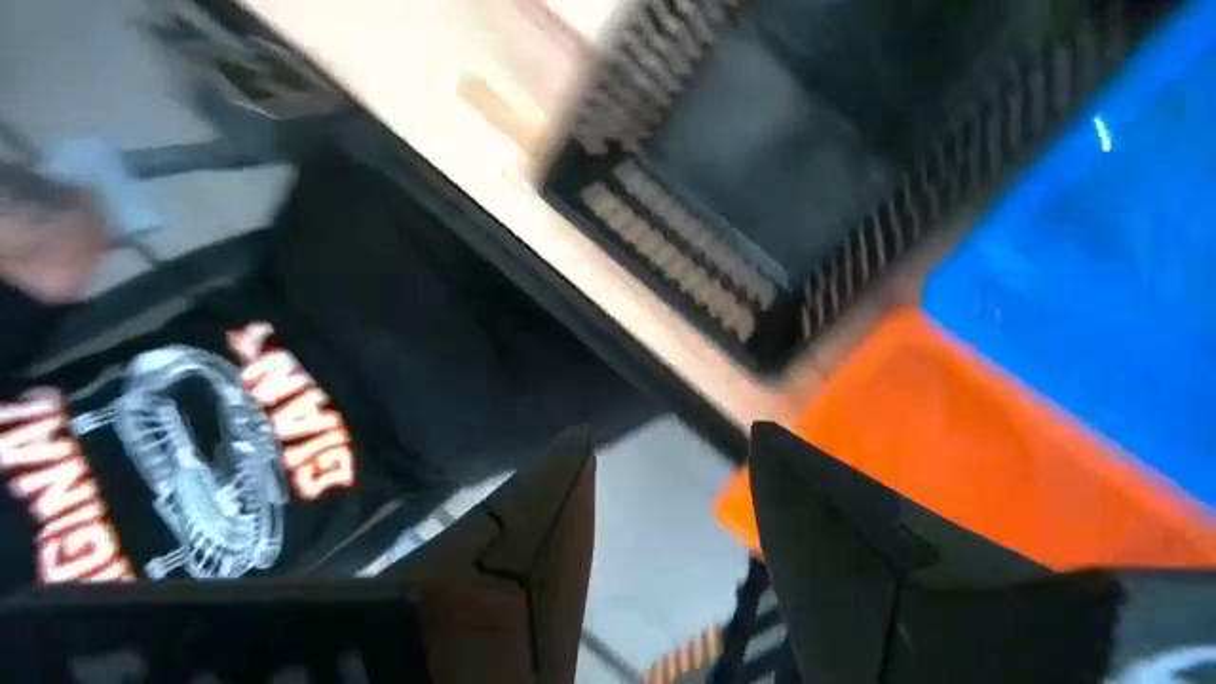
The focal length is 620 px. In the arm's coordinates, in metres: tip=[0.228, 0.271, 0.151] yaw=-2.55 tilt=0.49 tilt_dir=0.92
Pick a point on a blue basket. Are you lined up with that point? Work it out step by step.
Blue basket: at (1083, 249)
Spot straight below the gripper: (840, 209)
Offset right in the picture ≈ 0.080 m
Offset up in the picture ≈ -0.002 m
Picture right, in the arm's axes = (cos(yaw), sin(yaw)) = (cos(-2.55), sin(-2.55)) = (-0.830, -0.558)
Picture up, in the arm's axes = (-sin(yaw), cos(yaw)) = (0.558, -0.830)
Move = offset right * picture right + offset up * picture up = 0.080 * (-0.830, -0.558) + (-0.002) * (0.558, -0.830) = (-0.068, -0.043) m
Target = tip + move = (0.228, 0.271) + (-0.068, -0.043) = (0.160, 0.228) m
Length of the move = sqrt((-0.068)^2 + (-0.043)^2) = 0.080 m
Lined up (within 0.02 m)? 0.080 >= 0.02, so no
